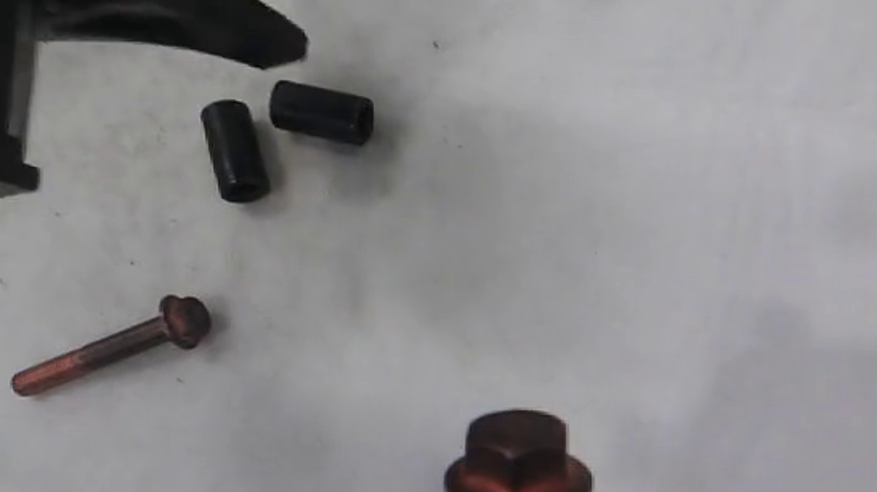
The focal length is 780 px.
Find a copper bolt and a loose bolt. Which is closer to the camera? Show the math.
Copper bolt: at (520, 463), depth ≈ 9.5 cm
Loose bolt: at (105, 351), depth ≈ 27.4 cm
Comparison: 9.5 < 27.4
Answer: copper bolt
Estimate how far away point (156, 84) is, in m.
0.30
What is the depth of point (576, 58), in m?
0.28
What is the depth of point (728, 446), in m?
0.26
